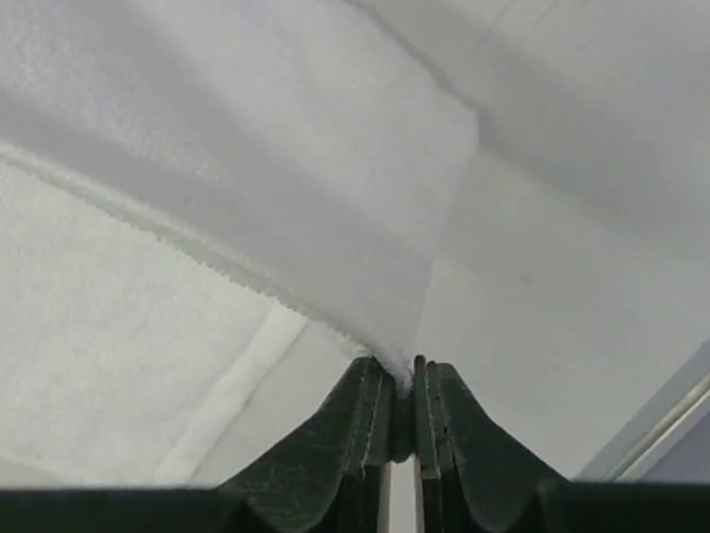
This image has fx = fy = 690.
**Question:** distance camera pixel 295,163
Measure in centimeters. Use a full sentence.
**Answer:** The distance from the camera to pixel 295,163 is 22.1 cm.

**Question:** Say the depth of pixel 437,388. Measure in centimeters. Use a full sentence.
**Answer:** Pixel 437,388 sits 11.8 cm from the camera.

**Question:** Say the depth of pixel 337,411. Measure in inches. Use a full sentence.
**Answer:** Looking through the camera, pixel 337,411 is about 4.2 in away.

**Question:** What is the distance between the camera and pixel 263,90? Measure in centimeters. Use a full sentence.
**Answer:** Pixel 263,90 sits 21.4 cm from the camera.

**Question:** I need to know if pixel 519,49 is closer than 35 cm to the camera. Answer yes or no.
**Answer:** Yes

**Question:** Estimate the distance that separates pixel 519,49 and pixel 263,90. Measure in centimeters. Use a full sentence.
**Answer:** Going straight from pixel 519,49 to pixel 263,90 covers 8.2 cm.

